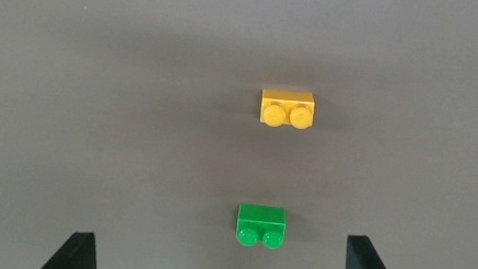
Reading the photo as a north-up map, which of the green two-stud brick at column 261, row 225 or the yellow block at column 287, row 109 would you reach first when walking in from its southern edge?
the green two-stud brick

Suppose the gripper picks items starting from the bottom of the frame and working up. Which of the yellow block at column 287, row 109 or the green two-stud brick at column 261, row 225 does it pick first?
the green two-stud brick

